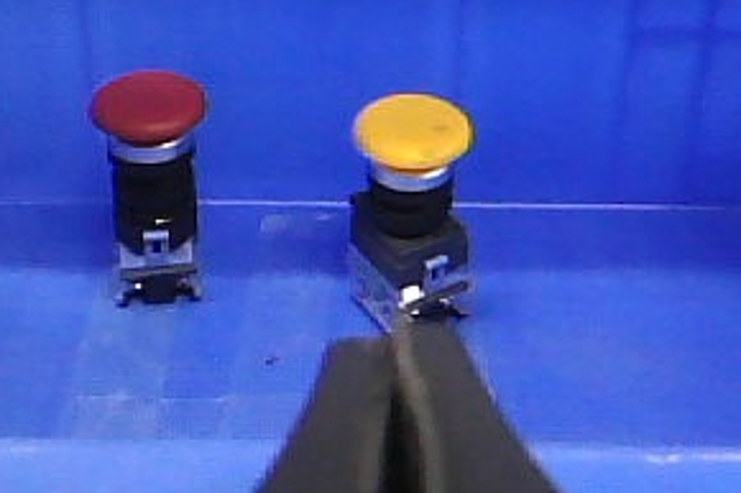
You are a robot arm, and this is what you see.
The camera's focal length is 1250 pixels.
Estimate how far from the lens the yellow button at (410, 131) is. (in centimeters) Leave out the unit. 39.3
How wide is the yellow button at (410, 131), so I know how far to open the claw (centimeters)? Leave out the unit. 3.8
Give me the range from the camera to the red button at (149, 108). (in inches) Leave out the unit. 15.9
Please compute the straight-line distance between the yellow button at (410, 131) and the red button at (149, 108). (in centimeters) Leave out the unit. 8.5
